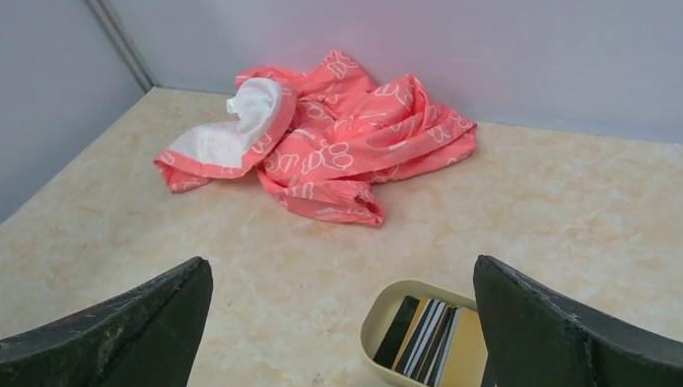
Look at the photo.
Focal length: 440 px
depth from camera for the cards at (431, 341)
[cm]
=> Somewhere near 41.9 cm.
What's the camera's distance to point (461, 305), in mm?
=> Maybe 435 mm.
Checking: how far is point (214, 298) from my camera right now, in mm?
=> 551 mm or so.
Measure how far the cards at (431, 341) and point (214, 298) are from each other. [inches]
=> Best guess: 11.0 in.
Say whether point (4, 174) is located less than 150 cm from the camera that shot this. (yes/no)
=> Yes
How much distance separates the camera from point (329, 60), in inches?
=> It's 27.8 in away.
